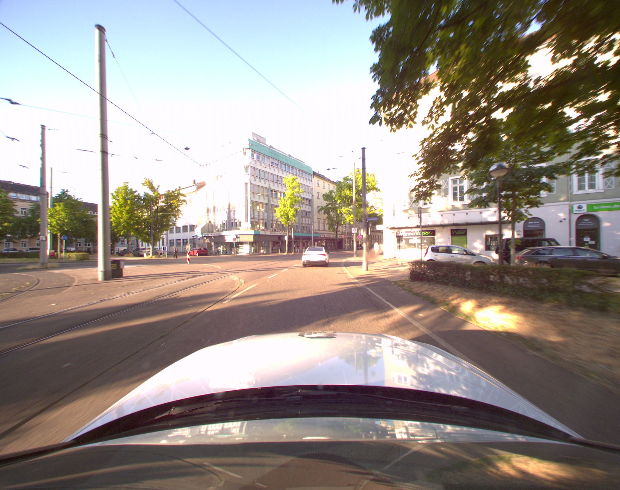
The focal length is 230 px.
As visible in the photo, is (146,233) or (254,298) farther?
(146,233)

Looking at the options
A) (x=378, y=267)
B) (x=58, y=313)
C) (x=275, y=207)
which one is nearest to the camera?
(x=58, y=313)

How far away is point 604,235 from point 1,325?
1192 inches

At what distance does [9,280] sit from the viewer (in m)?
12.0

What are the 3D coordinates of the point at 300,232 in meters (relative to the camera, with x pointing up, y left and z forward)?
(2.39, 2.89, 49.49)

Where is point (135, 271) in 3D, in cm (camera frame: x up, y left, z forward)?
(-170, 1100, 1430)

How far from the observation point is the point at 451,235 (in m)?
22.3

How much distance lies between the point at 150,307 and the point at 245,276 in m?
5.87

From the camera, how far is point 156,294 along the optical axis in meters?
7.36

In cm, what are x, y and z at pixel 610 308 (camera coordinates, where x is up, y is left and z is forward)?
(-122, -566, 444)

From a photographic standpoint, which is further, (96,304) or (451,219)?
(451,219)

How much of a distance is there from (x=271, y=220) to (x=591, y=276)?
1660 inches

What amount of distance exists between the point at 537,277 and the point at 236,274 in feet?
39.3

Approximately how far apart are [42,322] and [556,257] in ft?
61.5

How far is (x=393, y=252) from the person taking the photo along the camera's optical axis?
83.4 feet

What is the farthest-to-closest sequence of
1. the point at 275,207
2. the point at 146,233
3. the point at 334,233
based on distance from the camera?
the point at 334,233
the point at 275,207
the point at 146,233

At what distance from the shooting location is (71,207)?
3474cm

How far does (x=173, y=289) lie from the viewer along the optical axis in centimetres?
822

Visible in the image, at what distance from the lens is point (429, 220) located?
23379 mm

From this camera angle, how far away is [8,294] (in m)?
7.98

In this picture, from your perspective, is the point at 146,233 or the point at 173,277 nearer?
the point at 173,277

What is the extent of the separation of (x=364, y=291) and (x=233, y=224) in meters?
38.1

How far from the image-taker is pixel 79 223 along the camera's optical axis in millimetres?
34313
